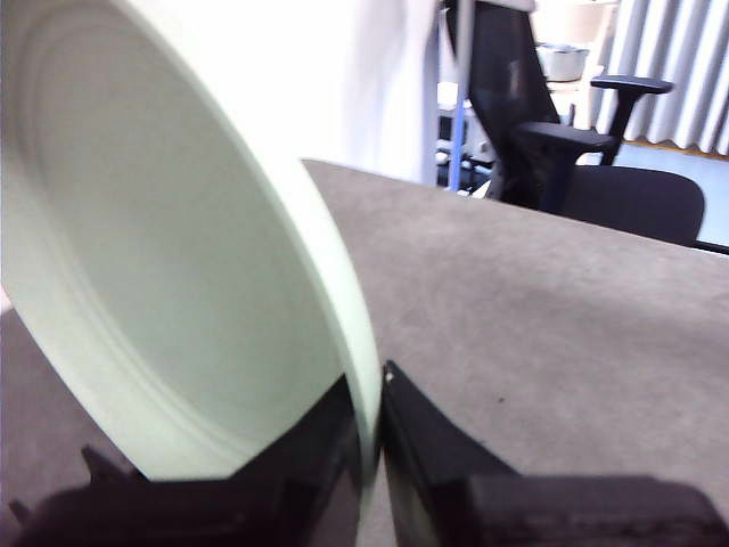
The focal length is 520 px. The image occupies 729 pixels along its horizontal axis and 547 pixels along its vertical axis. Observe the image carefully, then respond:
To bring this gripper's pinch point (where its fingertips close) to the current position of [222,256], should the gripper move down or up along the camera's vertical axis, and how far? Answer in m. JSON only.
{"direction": "up", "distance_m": 0.035}

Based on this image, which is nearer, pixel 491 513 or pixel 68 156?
pixel 491 513

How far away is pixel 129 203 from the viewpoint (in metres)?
0.165

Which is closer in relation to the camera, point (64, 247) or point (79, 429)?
point (64, 247)

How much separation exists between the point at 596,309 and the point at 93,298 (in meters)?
0.524

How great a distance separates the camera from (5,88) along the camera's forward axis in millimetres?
163

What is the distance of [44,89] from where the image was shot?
0.154 metres

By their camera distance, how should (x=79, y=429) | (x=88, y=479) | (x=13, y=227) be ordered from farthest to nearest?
(x=79, y=429)
(x=88, y=479)
(x=13, y=227)

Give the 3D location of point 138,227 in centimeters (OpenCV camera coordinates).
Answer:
(-7.6, -1.5, 16.9)

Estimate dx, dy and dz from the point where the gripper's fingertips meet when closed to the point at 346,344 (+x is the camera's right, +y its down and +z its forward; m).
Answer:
(-0.006, -0.017, -0.027)

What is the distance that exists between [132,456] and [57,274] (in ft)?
0.254

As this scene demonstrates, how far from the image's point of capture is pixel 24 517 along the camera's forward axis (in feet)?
1.266

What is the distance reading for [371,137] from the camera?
116.0cm

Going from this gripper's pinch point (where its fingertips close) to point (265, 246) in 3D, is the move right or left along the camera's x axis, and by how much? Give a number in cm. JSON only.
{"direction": "left", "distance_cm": 2.9}

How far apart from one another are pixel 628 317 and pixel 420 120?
0.900 m

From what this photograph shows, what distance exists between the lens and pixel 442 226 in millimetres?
739

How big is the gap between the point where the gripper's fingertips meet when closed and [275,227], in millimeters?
49

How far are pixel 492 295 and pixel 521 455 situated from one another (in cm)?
21.6

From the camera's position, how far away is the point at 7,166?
186 millimetres

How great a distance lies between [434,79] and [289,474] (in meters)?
1.382

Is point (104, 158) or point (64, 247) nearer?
point (104, 158)

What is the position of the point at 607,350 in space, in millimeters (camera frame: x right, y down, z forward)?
(239, 78, 530)

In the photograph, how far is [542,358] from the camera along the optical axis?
52.2 cm

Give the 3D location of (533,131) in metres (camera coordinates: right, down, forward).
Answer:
(0.384, -0.342, 1.242)

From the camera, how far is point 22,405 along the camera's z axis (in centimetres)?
47.8

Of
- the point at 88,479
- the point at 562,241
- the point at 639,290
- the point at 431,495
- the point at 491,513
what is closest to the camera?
the point at 491,513

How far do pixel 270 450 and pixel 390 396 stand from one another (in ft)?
0.100
